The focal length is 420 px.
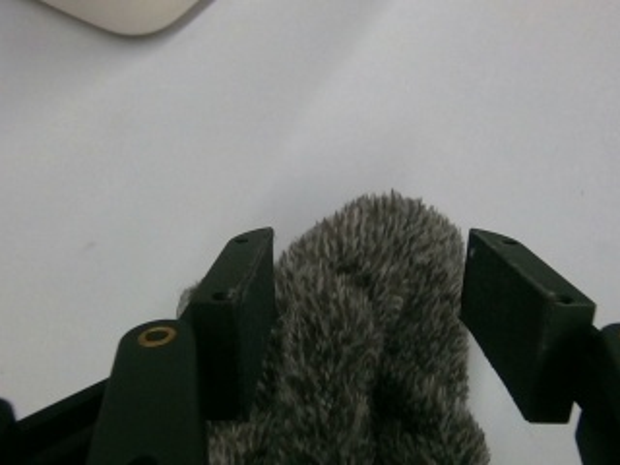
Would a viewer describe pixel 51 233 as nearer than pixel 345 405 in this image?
No

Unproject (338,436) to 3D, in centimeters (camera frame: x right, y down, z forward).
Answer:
(0.6, 4.6, 9.3)

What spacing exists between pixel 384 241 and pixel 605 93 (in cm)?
16.5

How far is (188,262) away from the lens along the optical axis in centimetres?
18.4

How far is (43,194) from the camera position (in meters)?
0.20

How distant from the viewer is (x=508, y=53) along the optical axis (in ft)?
0.73

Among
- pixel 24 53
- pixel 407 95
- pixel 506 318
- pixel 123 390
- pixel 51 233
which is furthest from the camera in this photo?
pixel 24 53

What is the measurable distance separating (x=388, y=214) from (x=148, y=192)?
0.12 meters

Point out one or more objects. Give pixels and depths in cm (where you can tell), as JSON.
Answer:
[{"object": "bin", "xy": [124, 14]}, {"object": "plush", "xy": [369, 330], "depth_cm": 11.4}]

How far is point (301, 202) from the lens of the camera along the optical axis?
193mm

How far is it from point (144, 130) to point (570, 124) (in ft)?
0.70

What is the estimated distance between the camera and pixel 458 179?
192 mm

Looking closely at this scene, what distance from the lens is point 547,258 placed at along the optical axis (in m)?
0.17

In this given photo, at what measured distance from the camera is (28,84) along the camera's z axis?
0.24 m

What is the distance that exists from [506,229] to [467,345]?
0.208 ft

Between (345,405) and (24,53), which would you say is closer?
(345,405)

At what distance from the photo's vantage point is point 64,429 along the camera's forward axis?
0.06m

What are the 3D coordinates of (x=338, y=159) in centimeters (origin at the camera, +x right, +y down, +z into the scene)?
(1.4, -3.5, 20.1)
